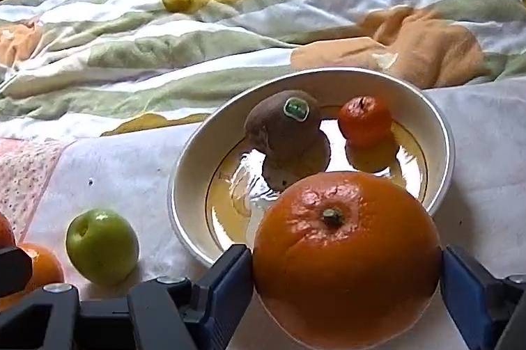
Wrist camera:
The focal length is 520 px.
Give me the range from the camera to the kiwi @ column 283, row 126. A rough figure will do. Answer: It's roughly 37 cm from the lens.
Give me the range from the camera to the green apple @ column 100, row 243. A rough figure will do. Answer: It's roughly 32 cm from the lens.
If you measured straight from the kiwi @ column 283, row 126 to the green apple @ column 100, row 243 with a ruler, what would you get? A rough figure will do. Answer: ~15 cm
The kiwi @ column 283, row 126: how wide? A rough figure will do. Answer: I'd estimate 6 cm.
